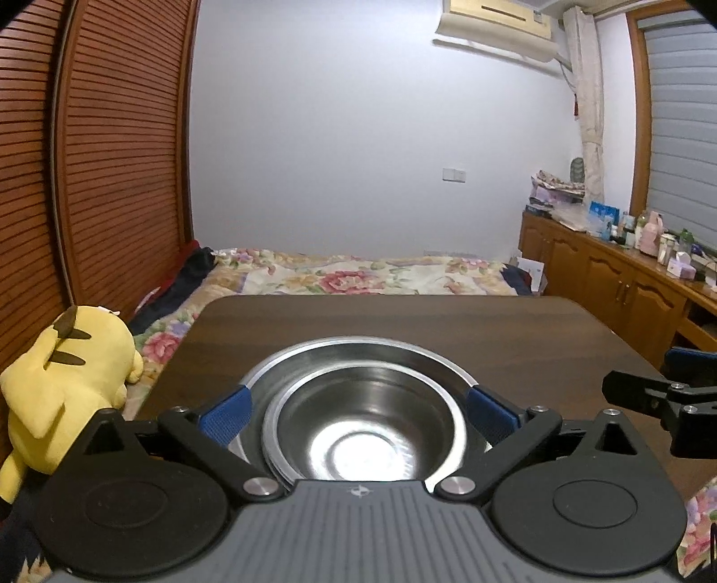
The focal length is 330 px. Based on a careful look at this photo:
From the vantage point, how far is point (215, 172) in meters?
1.972

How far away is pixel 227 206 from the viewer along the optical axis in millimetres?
2081

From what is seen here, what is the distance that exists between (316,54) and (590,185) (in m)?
2.007

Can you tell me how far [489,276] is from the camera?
57.25 inches

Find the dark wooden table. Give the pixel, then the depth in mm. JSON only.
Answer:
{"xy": [403, 319], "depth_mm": 479}

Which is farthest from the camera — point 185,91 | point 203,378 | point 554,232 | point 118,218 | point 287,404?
point 554,232

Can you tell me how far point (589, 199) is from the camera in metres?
1.767

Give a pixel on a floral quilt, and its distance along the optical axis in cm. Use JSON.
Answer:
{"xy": [359, 274], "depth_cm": 141.5}

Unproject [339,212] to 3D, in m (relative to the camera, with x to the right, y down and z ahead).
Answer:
(-0.168, -0.660, 2.167)

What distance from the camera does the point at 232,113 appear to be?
71.22 inches

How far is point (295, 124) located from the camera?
1.888m

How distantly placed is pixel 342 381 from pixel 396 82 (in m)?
2.212

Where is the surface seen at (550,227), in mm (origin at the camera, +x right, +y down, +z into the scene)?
(1213, -547, 1887)

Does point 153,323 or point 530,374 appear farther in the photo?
point 153,323

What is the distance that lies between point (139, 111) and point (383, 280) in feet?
3.712

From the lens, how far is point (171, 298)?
96.0 centimetres

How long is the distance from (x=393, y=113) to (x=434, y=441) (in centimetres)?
218.8

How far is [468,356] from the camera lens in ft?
1.302

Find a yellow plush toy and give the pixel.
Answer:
(67, 386)
